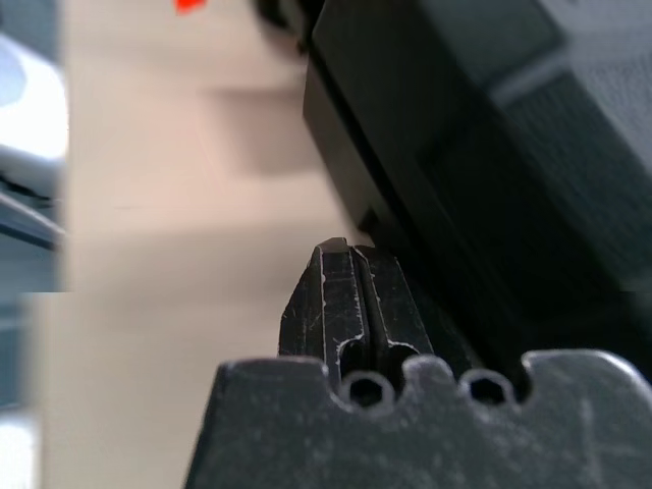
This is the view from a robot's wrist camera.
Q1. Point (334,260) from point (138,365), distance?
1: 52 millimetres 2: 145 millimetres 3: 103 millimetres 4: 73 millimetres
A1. 1

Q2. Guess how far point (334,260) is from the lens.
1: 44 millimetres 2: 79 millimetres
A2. 2

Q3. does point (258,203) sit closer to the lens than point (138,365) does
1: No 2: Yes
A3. 1

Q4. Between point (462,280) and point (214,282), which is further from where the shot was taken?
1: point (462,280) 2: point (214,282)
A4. 2

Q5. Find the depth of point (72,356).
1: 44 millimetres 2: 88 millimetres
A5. 2

